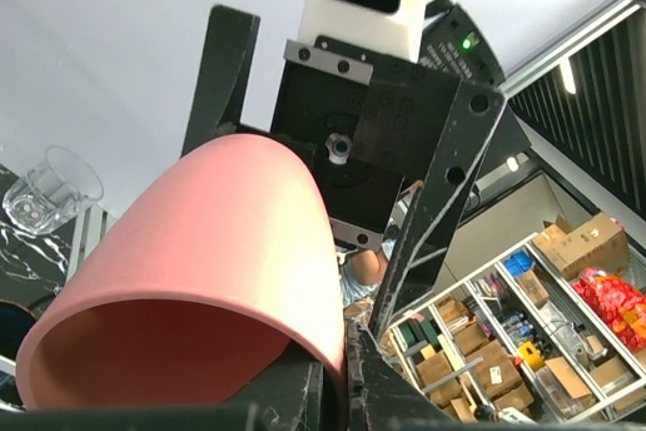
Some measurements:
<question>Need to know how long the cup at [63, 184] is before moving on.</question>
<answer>116 millimeters</answer>
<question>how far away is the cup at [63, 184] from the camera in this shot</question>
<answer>594 millimeters</answer>
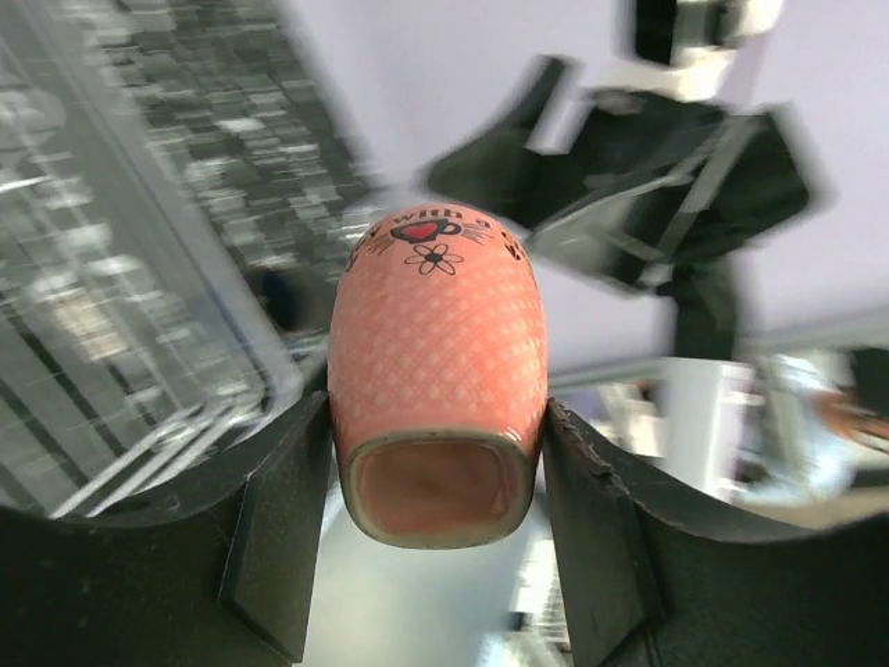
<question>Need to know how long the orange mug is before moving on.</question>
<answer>97 millimeters</answer>
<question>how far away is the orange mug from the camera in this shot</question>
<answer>119 millimeters</answer>
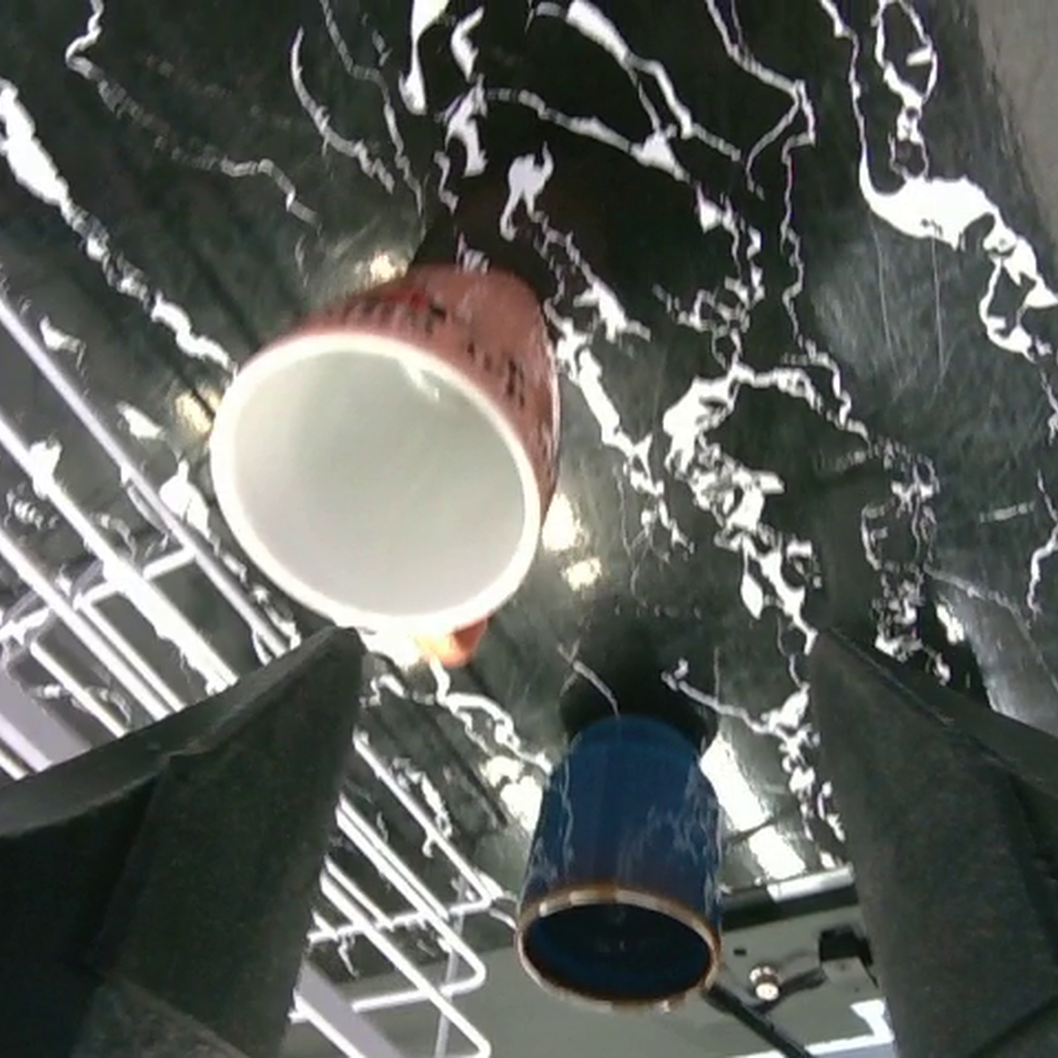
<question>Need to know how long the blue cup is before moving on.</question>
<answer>94 millimeters</answer>
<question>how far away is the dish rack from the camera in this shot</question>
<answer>329 millimeters</answer>
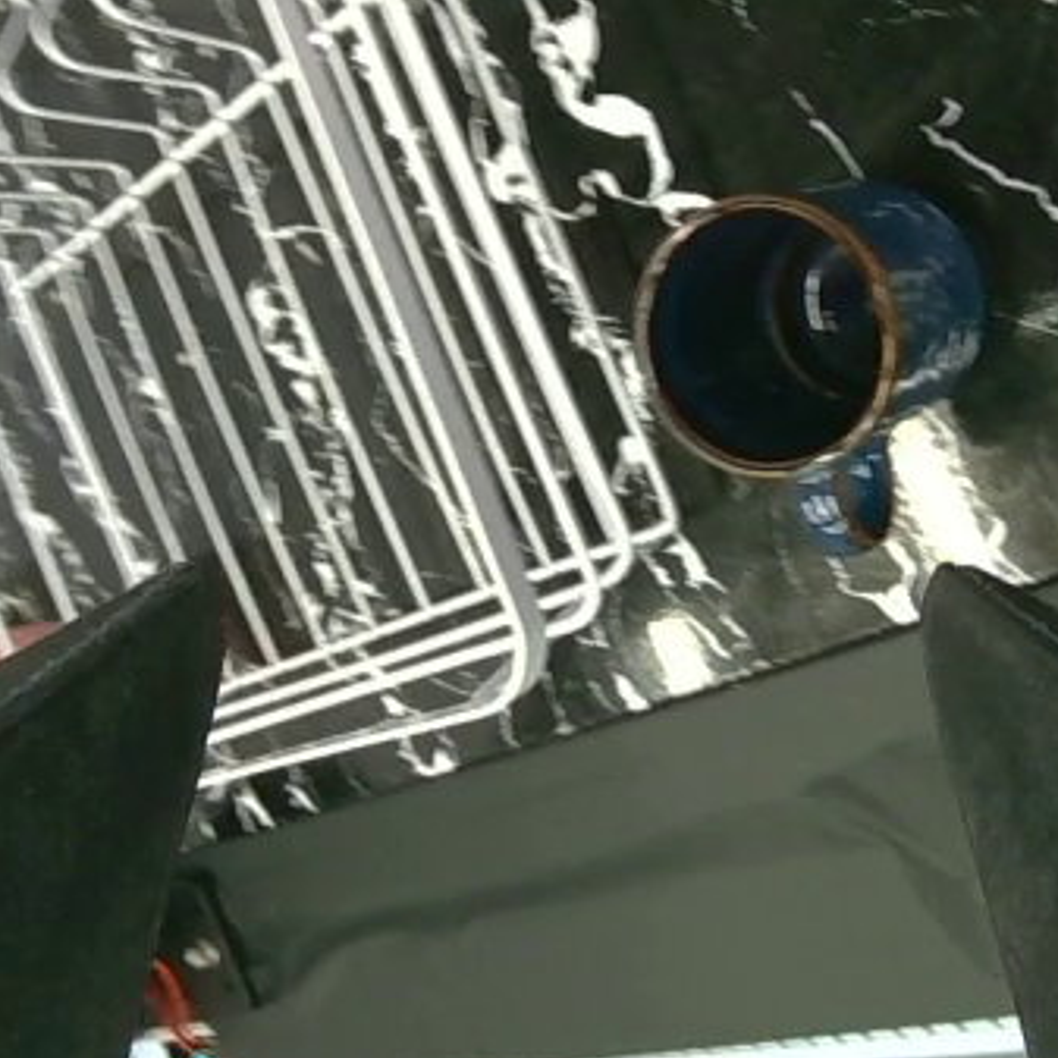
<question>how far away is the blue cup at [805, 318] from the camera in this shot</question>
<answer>333 millimeters</answer>
